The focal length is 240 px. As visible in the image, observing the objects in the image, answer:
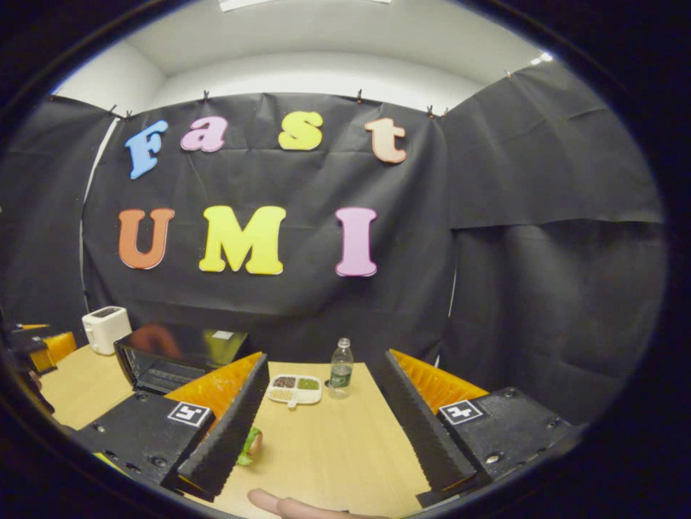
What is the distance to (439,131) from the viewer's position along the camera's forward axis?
104.2 cm

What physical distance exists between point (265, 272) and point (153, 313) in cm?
57.4

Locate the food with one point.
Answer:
(249, 445)

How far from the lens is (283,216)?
0.915 meters

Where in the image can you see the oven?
(170,364)

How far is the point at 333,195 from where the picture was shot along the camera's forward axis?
947 mm

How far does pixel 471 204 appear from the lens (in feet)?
2.898

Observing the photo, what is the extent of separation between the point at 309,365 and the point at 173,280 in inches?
27.18

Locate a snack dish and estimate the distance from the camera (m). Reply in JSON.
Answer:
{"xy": [294, 389], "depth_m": 0.587}

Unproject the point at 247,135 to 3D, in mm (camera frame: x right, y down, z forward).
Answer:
(-442, -678, 881)

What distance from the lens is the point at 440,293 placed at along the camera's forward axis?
3.268 ft

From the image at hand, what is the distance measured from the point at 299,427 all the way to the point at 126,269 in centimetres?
98.9

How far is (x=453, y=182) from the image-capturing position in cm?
100.1

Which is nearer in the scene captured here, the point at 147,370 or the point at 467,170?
the point at 147,370

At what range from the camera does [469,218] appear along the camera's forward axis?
0.891 m

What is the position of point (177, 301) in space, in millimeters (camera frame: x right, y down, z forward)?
(-696, 200, 770)

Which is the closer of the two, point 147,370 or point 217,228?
point 147,370

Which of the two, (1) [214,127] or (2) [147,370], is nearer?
(2) [147,370]

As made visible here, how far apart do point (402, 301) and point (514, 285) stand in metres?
0.496

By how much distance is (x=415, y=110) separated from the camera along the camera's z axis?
104.8cm
